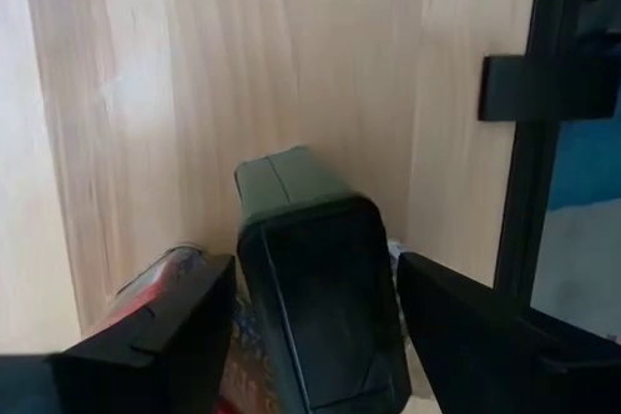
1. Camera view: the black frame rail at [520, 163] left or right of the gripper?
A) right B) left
A
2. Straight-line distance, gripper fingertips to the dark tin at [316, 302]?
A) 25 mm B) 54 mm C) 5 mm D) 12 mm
A
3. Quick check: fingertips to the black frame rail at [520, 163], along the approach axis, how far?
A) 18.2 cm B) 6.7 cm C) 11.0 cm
B
